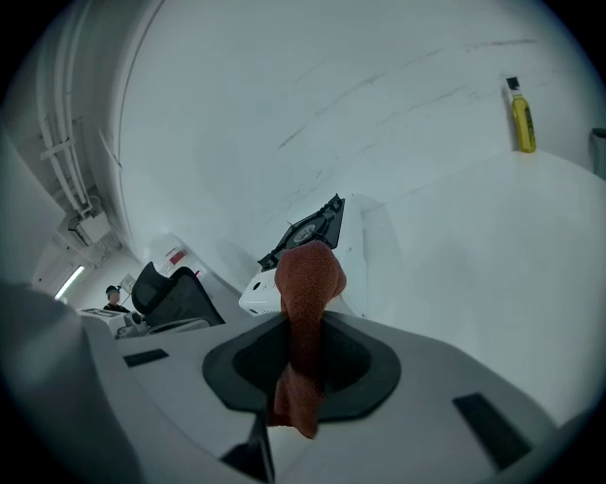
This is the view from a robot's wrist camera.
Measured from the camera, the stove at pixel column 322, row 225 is 13 in away.
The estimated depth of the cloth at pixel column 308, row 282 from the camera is 4 in.
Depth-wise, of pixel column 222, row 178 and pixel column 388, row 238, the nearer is pixel column 388, row 238.
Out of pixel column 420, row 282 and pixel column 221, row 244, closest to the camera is pixel column 420, row 282.
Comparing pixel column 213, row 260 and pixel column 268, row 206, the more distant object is pixel column 213, row 260.
